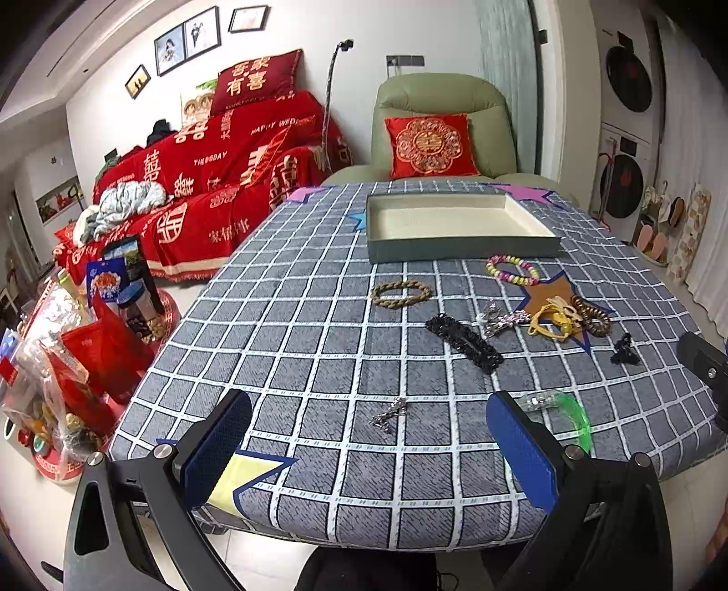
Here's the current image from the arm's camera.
Q: Is the spot at column 155, row 306 nearer to the camera than the spot at column 155, row 167, or the other way round?
A: spot at column 155, row 306
Q: Is the spot at column 139, row 341 nearer to the camera than the spot at column 192, row 159, or the other way round?
A: spot at column 139, row 341
Q: Is the spot at column 445, row 134 nearer to the camera than the spot at column 289, row 297, or the other way round?
A: spot at column 289, row 297
Q: How far is it from the spot at column 155, row 167 over to the spot at column 445, row 134, in cm? Number only.
A: 209.8
Q: Less than 20 cm between the lens and the spot at column 440, row 500?
A: yes
Q: Give me the direct distance from the spot at column 440, row 500 to the spot at column 139, row 341. Report lengths in cm. Number only.
A: 72.8
Q: I'm wondering how far the spot at column 155, row 306 is from the spot at column 192, row 159. Report lengths in cm. Number only.
A: 153.9
